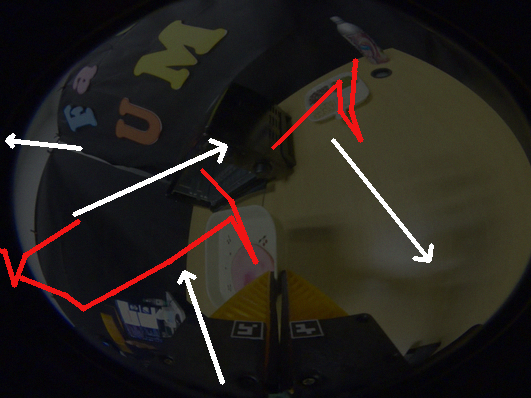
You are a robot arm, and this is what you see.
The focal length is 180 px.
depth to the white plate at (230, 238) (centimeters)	21.6
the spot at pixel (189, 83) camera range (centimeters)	49.5
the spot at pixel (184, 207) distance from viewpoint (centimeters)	109.9
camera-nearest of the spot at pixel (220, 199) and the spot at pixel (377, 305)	spot at pixel (377, 305)
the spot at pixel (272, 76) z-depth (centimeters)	49.4
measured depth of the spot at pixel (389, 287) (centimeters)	15.2
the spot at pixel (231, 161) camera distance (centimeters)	31.3
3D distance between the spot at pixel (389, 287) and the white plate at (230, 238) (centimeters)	21.5
